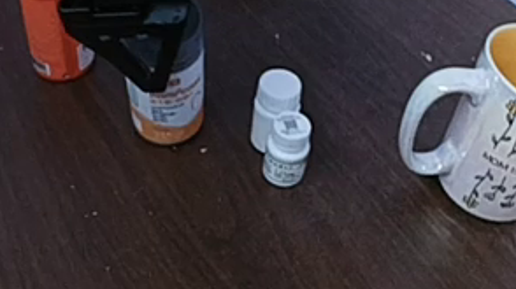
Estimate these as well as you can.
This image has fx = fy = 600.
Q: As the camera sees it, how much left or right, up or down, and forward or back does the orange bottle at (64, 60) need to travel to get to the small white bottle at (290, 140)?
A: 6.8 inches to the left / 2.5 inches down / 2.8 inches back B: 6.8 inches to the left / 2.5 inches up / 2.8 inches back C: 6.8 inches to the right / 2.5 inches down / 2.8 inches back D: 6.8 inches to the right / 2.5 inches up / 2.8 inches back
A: C: 6.8 inches to the right / 2.5 inches down / 2.8 inches back
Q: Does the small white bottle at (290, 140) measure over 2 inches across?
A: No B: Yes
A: A: No
